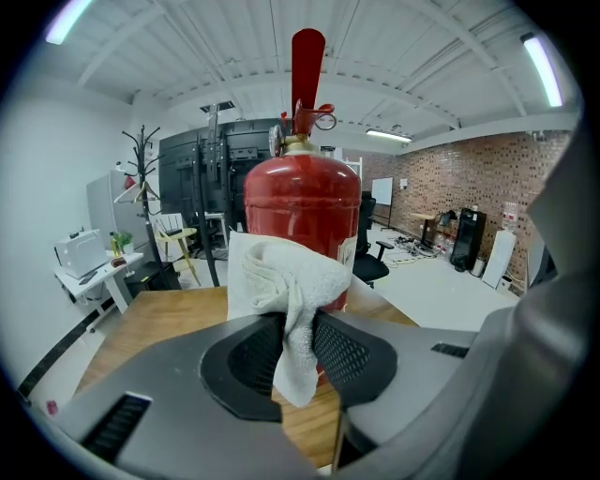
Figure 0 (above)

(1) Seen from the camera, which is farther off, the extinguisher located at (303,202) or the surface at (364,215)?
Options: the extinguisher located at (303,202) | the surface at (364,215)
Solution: the surface at (364,215)
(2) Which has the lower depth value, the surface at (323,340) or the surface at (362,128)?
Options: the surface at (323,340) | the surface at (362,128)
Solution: the surface at (323,340)
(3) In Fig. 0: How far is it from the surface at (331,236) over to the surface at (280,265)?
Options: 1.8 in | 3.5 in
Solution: 1.8 in
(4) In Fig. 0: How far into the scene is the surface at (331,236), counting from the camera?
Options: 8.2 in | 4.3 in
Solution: 4.3 in
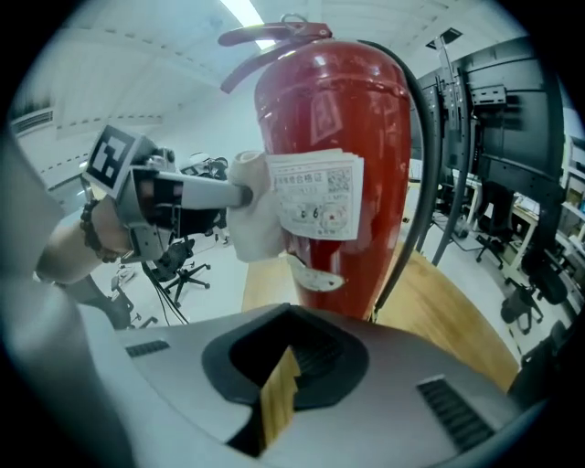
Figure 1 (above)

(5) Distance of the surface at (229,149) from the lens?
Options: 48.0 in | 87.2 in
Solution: 87.2 in
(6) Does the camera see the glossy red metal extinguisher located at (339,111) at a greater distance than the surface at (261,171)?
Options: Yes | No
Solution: No
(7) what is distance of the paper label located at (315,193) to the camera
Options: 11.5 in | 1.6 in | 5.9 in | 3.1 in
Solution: 3.1 in
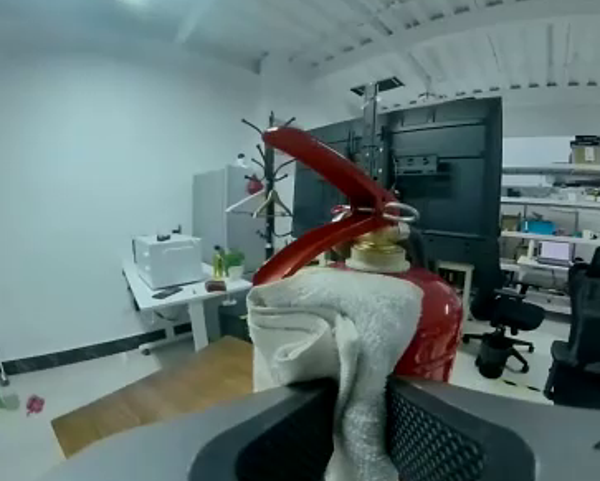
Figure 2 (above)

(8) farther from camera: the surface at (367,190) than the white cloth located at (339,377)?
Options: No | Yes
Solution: Yes
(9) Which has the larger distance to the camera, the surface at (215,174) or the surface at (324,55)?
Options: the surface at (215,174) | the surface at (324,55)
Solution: the surface at (324,55)
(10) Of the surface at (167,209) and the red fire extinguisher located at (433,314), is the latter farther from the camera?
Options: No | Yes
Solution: No
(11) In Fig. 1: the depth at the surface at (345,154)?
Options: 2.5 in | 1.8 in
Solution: 2.5 in
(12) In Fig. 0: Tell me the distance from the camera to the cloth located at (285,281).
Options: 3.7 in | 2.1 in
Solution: 3.7 in
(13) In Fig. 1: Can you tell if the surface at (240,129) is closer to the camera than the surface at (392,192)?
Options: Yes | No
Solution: No
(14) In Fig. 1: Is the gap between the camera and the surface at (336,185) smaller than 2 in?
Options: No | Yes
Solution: No
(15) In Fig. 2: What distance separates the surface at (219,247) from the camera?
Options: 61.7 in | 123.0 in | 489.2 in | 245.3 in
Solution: 61.7 in
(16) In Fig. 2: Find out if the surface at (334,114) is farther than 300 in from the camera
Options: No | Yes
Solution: No
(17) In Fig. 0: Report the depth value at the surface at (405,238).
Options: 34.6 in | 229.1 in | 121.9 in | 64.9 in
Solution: 121.9 in
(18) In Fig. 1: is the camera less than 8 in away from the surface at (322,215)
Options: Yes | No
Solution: Yes
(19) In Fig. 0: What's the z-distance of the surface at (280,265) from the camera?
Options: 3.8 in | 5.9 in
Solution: 3.8 in
